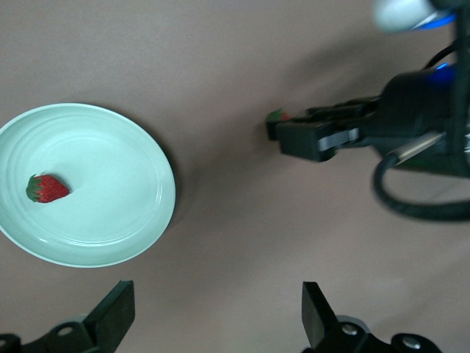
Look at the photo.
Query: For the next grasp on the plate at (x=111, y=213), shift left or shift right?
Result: Left
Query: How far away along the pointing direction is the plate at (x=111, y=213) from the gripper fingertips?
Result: About 187 mm
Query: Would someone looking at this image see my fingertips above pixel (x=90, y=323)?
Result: Yes
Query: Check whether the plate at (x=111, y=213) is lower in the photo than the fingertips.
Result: No
